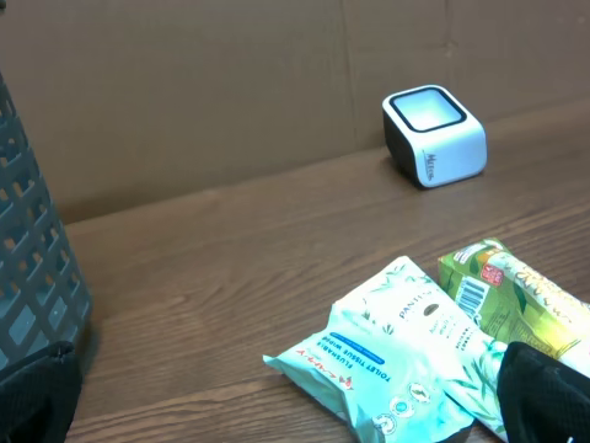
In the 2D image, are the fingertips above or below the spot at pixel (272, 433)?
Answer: Above
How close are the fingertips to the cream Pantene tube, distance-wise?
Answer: ~21.7 centimeters
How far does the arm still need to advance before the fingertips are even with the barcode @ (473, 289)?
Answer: ~16.5 centimeters
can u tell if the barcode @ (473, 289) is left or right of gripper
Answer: Right
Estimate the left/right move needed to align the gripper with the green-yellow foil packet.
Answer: Right 15.0 centimeters
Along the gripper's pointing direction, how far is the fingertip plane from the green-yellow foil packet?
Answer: ~13.0 centimeters
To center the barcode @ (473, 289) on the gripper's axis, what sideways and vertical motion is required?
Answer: Right 13.8 centimeters, then down 9.7 centimeters
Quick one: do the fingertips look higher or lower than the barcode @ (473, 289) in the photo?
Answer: Lower
